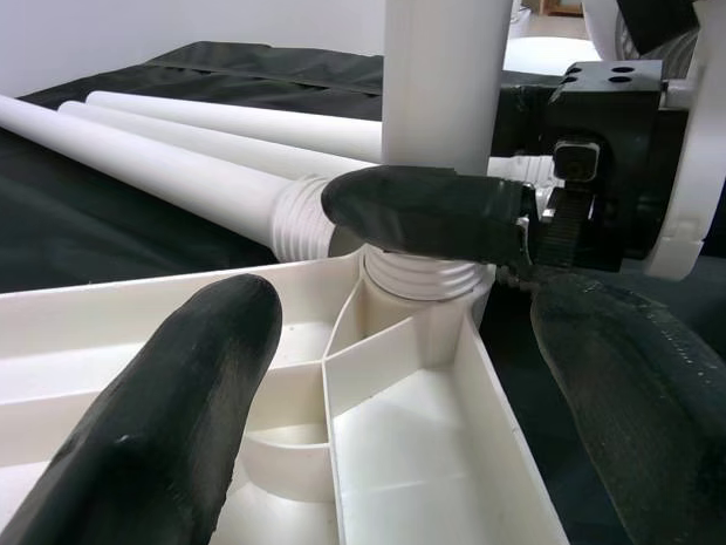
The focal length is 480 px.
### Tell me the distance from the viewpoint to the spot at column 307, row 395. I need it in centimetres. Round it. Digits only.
17

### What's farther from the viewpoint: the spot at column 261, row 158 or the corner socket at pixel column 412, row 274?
spot at column 261, row 158

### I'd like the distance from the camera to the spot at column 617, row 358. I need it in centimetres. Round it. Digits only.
7

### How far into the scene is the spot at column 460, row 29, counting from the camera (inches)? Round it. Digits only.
5

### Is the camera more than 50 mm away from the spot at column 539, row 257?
yes

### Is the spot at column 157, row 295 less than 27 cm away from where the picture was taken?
yes

